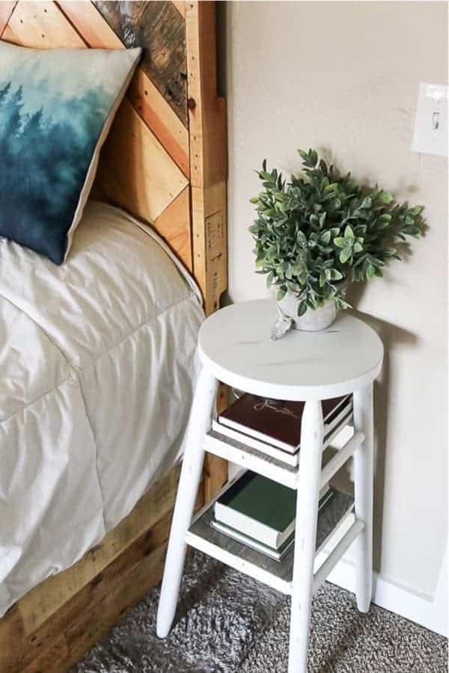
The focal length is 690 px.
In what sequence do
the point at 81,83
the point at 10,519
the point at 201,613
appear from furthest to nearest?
the point at 201,613, the point at 81,83, the point at 10,519

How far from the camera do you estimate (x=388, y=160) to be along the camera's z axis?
3.65 ft

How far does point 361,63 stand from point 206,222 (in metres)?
0.39

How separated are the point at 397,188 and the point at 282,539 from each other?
2.07 ft

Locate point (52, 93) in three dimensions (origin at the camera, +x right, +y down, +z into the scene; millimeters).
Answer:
(-297, -420, 1187)

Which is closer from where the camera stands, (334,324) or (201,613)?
(334,324)

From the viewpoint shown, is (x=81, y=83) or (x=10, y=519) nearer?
(x=10, y=519)

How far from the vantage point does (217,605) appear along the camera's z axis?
57.4 inches

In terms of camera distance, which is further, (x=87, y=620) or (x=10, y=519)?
(x=87, y=620)

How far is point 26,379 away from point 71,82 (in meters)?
0.53

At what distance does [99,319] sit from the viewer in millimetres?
1147

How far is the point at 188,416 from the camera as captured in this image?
1351 mm

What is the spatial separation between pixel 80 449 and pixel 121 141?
599mm

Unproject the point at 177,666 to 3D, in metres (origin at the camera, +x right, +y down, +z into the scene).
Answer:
(-0.09, 0.65, 1.34)

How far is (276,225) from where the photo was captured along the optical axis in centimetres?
108

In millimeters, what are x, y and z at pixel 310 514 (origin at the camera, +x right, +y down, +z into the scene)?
(136, 279, 1077)

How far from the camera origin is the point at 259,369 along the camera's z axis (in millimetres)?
1055

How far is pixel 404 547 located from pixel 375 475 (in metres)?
0.17

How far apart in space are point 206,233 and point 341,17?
441 mm

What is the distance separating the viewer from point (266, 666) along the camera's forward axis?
1.34m

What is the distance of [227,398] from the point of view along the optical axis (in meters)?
1.50

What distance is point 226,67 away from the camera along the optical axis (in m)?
1.22

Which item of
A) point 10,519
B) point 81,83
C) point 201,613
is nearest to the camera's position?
point 10,519
